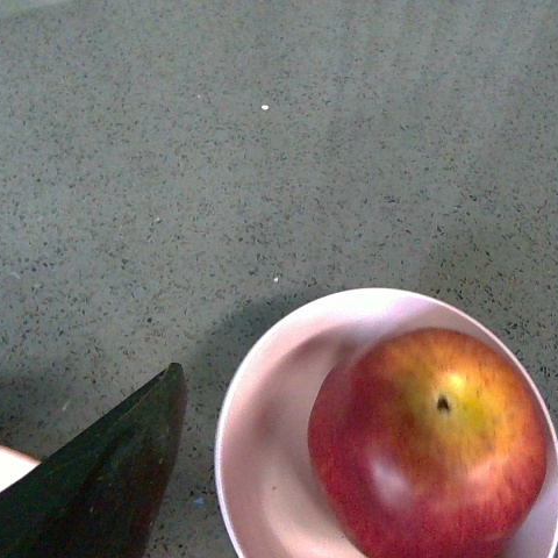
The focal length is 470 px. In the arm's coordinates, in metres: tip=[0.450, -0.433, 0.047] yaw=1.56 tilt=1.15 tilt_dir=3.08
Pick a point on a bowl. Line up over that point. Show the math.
Bowl: pixel (276, 512)
Going straight down, the gripper lands at: (335, 443)
Offset right in the image: about -0.014 m
Offset up in the image: about -0.011 m
Image right, in the arm's axes = (cos(yaw), sin(yaw)) = (cos(1.56), sin(1.56)) = (0.011, 1.000)
Image up, in the arm's axes = (-sin(yaw), cos(yaw)) = (-1.000, 0.011)
Move = offset right * image right + offset up * image up = -0.014 * (0.011, 1.000) + (-0.011) * (-1.000, 0.011) = (0.011, -0.014) m
Goal = tip + move = (0.450, -0.433) + (0.011, -0.014) = (0.461, -0.447) m
Length of the move = sqrt(0.011^2 + (-0.014)^2) = 0.018 m
Lined up before the move (within 0.02 m)? 0.018 < 0.02, so yes
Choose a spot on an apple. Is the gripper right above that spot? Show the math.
Apple: pixel (428, 446)
Going straight down, the gripper lands at: (335, 443)
Offset right in the image: about 0.023 m
Offset up in the image: about -0.004 m
Image right, in the arm's axes = (cos(yaw), sin(yaw)) = (cos(1.56), sin(1.56)) = (0.011, 1.000)
Image up, in the arm's axes = (-sin(yaw), cos(yaw)) = (-1.000, 0.011)
Move = offset right * image right + offset up * image up = 0.023 * (0.011, 1.000) + (-0.004) * (-1.000, 0.011) = (0.004, 0.023) m
Goal = tip + move = (0.450, -0.433) + (0.004, 0.023) = (0.454, -0.410) m
Length of the move = sqrt(0.004^2 + 0.023^2) = 0.023 m
Lined up (within 0.02 m)? 0.023 >= 0.02, so no
